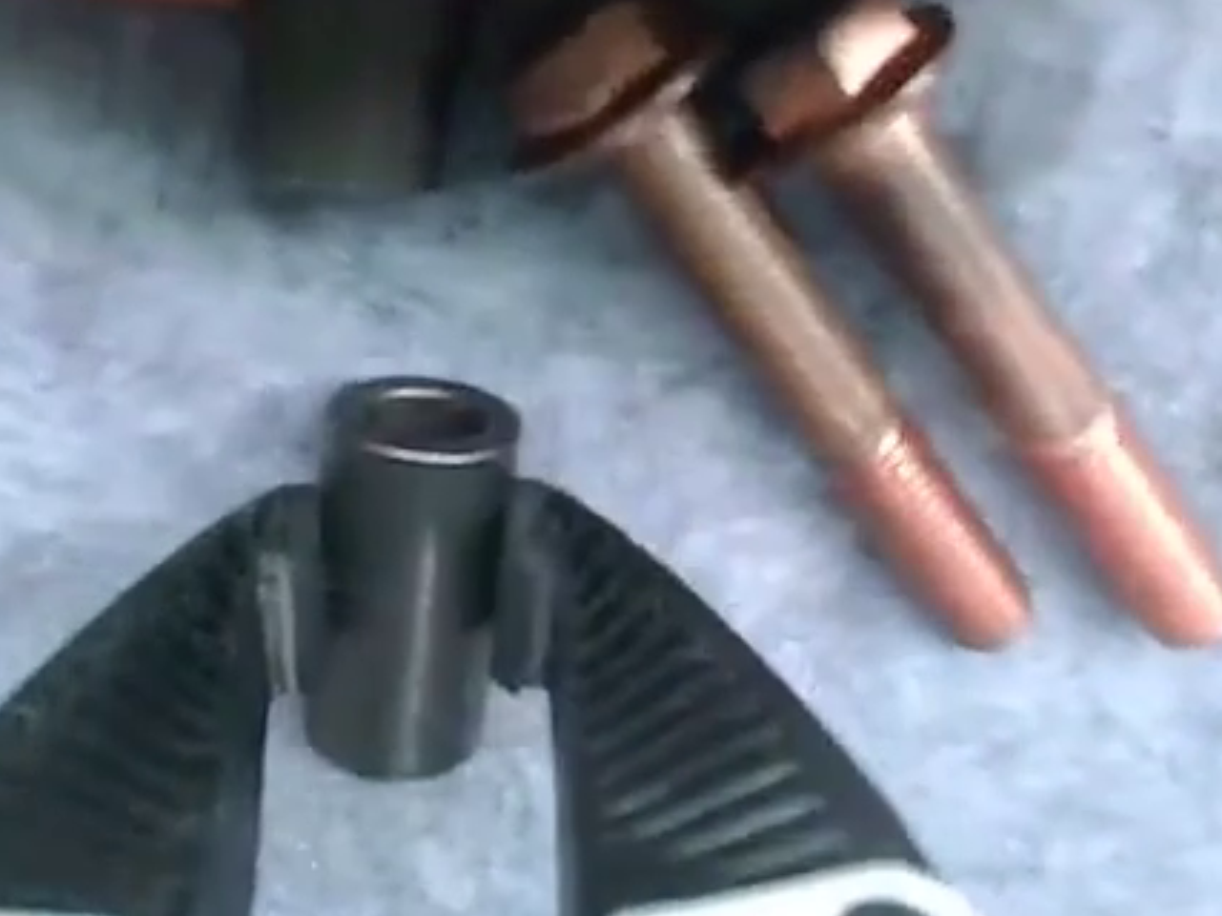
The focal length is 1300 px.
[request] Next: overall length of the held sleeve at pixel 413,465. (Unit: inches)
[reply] I'd say 1.4 in.
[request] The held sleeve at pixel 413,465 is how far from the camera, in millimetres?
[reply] Depth: 106 mm.
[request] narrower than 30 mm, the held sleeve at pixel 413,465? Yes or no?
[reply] Yes
